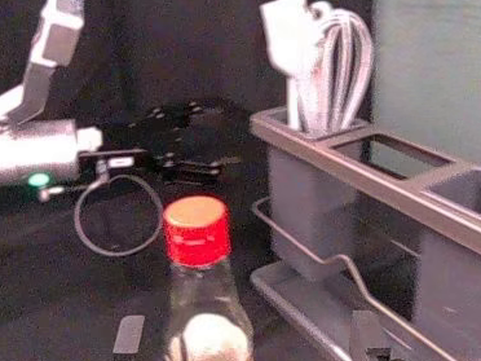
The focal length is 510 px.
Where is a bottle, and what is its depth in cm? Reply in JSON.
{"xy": [210, 329], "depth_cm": 24.6}
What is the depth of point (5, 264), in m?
0.51
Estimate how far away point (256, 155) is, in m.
0.72
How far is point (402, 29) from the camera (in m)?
0.94
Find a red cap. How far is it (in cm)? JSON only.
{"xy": [195, 224], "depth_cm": 23.2}
